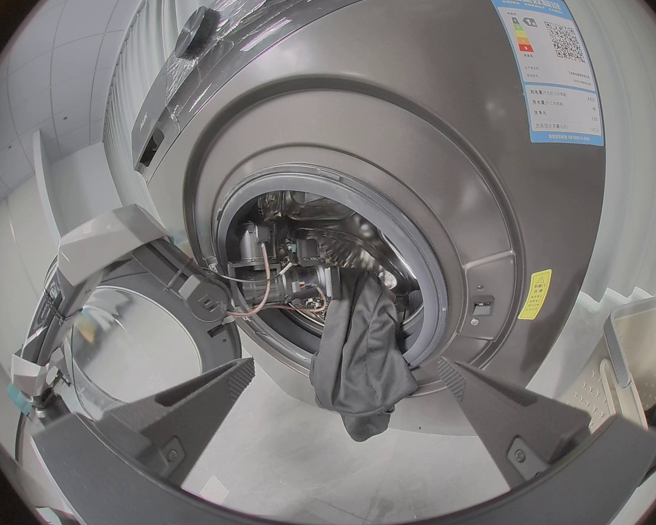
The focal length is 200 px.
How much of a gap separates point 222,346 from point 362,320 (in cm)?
26.7

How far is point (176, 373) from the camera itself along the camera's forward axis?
1.021ft

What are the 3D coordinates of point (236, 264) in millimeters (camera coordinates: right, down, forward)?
(-135, 3, 276)

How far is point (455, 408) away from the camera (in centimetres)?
24.7

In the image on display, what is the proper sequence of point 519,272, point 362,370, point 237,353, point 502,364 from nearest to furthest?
point 519,272 → point 502,364 → point 362,370 → point 237,353

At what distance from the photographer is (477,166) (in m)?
0.096

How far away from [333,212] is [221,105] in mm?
360

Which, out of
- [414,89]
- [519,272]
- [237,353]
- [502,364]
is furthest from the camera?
[237,353]

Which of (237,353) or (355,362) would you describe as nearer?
(355,362)

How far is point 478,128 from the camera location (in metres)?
0.082

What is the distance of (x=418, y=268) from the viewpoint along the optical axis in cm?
15.4

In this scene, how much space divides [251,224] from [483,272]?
0.276 metres

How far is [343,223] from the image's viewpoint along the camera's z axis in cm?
48.7

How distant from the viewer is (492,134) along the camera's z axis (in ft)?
0.263

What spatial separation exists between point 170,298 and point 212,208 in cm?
17.1

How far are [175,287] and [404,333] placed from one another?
0.365 m

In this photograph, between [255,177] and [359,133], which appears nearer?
[359,133]

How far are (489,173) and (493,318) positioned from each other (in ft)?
0.442

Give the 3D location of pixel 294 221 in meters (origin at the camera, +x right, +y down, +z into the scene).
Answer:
(-0.098, -0.117, 0.557)

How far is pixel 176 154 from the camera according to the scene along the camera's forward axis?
0.199 m

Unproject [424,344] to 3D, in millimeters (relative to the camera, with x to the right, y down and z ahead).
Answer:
(110, 96, 201)

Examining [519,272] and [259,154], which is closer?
[519,272]

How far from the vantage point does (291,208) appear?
54.5 cm
